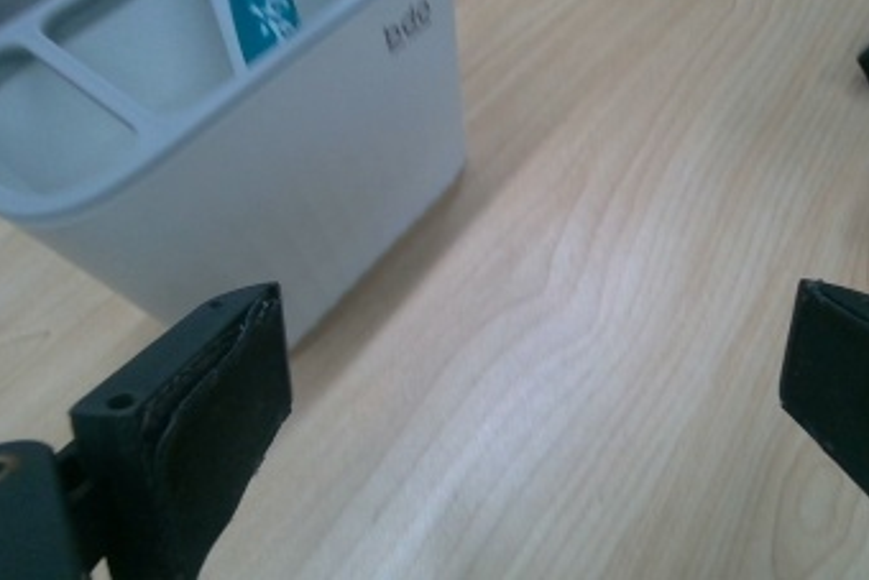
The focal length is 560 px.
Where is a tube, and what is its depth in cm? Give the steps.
Pixel: (259, 6)
Edge pixels: (234, 17), (293, 2)
Apparent span = √((293 − 234)² + (17 − 2)²) = 61 px
Real span ≈ 1.8 cm
Depth = focal length × real span ÷ apparent span = 560 × 1.8 ÷ 61 = 16.5 cm
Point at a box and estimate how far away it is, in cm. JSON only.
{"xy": [215, 146], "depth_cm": 13.9}
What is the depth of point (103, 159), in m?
0.166
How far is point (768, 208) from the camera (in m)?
0.241
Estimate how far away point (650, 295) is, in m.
0.224
